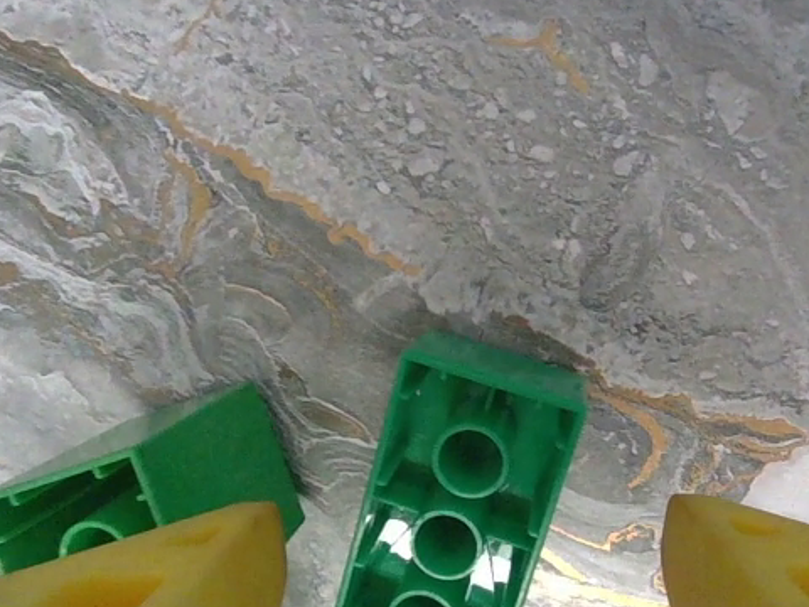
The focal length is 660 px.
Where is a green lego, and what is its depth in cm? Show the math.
Pixel: (486, 420)
Edges: (365, 499), (540, 549)
Size in the image = √((540 − 365)² + (549 − 499)²) = 182 px
Actual size ≈ 3.0 cm
Depth = focal length × actual size / size in the image = 660 × 3.0 / 182 = 10.9 cm
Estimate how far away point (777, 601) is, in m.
0.063
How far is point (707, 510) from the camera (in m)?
0.084
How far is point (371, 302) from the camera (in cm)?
13.3
